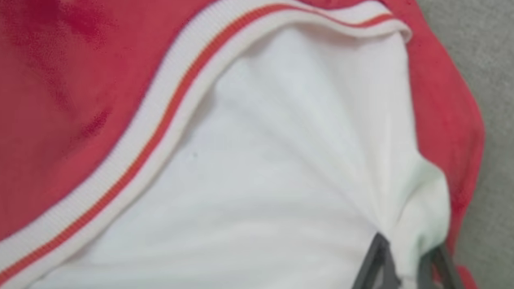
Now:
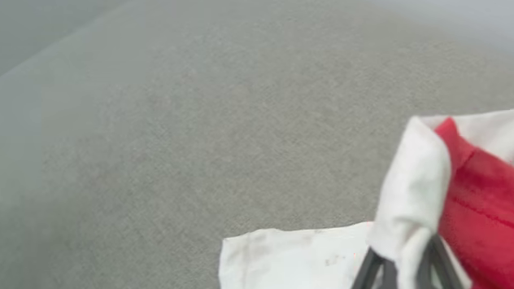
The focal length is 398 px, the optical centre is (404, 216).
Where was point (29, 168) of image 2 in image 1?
out of view
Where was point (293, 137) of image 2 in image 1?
out of view
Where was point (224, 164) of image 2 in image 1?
out of view
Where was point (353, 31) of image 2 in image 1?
out of view
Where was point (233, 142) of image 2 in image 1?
out of view
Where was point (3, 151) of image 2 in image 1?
out of view
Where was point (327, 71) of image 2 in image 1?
out of view
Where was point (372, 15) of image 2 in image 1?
out of view
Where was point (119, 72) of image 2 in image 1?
out of view
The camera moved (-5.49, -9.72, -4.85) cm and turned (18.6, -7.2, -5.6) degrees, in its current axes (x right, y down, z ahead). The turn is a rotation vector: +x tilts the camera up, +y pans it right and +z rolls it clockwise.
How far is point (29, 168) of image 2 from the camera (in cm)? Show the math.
In image 1: out of view, so can't triangulate
Depth ~ 36.5 cm
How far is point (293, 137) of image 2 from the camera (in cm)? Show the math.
In image 1: out of view, so can't triangulate
Depth ~ 33.8 cm
